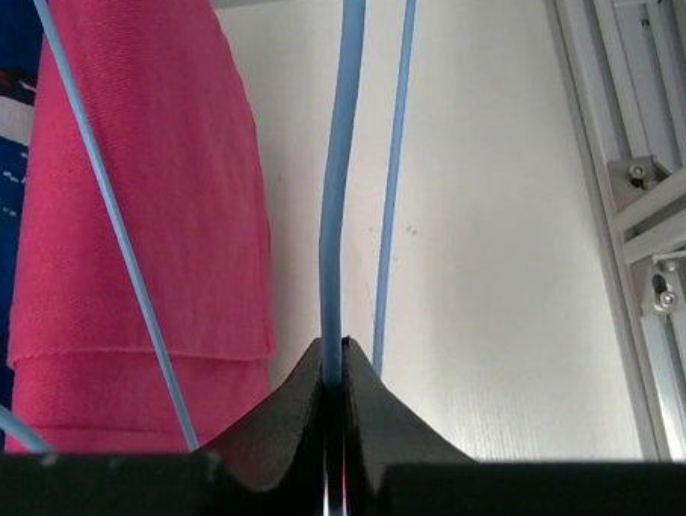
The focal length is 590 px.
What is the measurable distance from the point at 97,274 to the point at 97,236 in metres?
0.014

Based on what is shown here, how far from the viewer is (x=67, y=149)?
21.1cm

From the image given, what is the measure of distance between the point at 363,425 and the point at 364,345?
1.284 ft

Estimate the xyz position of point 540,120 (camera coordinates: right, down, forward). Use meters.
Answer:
(0.167, -0.116, 0.502)

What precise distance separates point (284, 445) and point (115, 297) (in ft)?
0.485

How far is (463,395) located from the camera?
461mm

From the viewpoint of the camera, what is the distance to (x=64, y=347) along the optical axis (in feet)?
0.629

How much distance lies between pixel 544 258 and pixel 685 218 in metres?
0.142

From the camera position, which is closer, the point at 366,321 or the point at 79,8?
the point at 79,8

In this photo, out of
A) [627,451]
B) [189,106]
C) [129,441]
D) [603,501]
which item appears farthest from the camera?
[627,451]

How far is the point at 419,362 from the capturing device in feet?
1.540

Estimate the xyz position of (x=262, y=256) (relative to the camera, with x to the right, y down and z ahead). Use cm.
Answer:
(-5.9, -0.1, 43.3)

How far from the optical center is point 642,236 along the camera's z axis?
401mm

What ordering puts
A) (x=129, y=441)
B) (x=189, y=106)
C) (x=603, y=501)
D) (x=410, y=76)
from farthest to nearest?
(x=410, y=76) > (x=189, y=106) > (x=129, y=441) > (x=603, y=501)

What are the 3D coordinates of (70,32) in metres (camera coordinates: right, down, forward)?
(-0.104, -0.086, 0.226)

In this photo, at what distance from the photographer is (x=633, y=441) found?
44.4 centimetres

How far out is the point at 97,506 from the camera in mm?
32

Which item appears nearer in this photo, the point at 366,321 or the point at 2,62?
the point at 2,62

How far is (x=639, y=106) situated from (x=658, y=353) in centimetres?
19.0

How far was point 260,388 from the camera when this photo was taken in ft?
1.348

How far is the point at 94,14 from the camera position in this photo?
0.230m

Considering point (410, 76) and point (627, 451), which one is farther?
point (410, 76)

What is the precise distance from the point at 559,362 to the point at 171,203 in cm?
33.5
